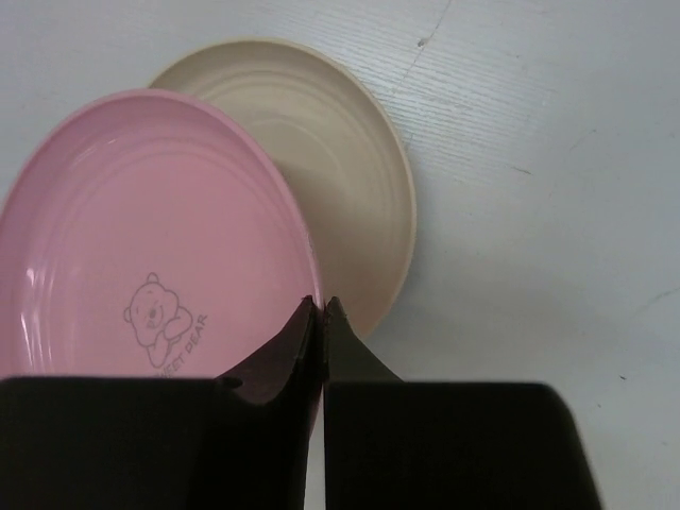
**Question:** What depth would a depth sensor at the camera report for the pink plate seen at (139, 235) in millimeters? Answer in a sentence.
**Answer:** It's 195 mm away.

**Question:** From where the camera stands, is the spot at (355, 313) or the spot at (81, 141) closer? Tell me briefly.
**Answer:** the spot at (81, 141)

**Question:** farther from camera: the spot at (86, 283) or the spot at (510, 355)? Answer in a sentence.
**Answer:** The farther one is the spot at (510, 355).

**Question:** Is it the case that the cream plate seen at (340, 159) is closer to the camera than the spot at (237, 265)? Answer yes or no.
**Answer:** no

**Question:** When you look at this photo, can you tell me which of the two, the spot at (279, 190) or the spot at (483, 152), is positioned farther away from the camera that took it? Tell me briefly.
**Answer:** Farther: the spot at (483, 152)

**Question:** How far do you reckon the spot at (483, 152) is from the spot at (81, 141) in millimeters? Tell me briefly.
**Answer:** ~214 mm

